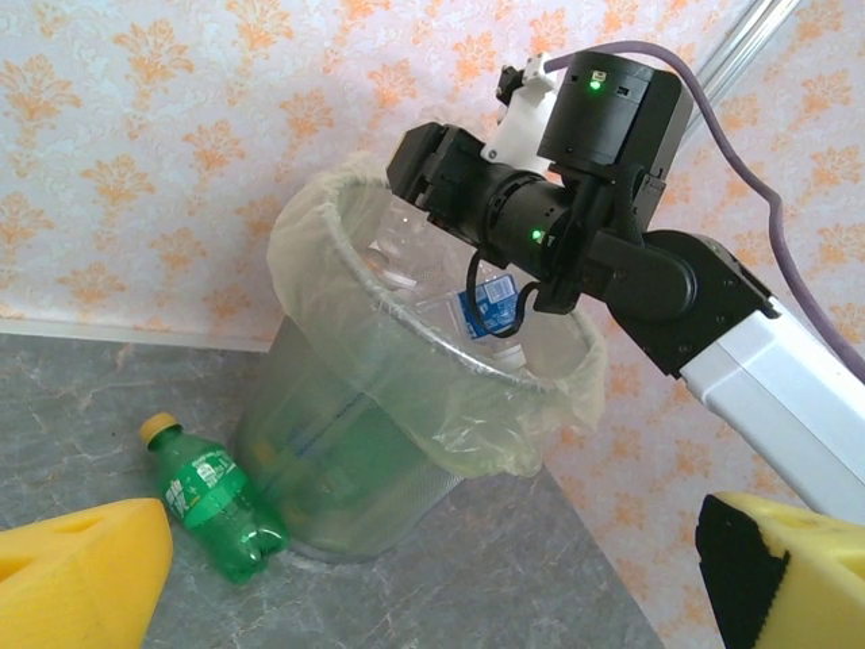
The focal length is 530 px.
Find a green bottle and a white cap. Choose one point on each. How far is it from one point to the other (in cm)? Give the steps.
Green bottle: at (206, 490), depth ≈ 42.5 cm
White cap: at (515, 354), depth ≈ 53.0 cm
Difference in the image plane ≈ 28.5 cm
Depth difference = 53.0 - 42.5 = 10.5 cm
Total distance = √(difference in the image plane² + depth difference²) = √(28.5² + 10.5²) = 30.4 cm
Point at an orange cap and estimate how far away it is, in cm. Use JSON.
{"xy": [164, 419], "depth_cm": 46.6}
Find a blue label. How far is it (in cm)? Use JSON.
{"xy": [496, 296], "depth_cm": 50.1}
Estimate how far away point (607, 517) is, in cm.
78.6
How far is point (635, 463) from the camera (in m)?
0.763
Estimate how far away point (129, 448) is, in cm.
47.6
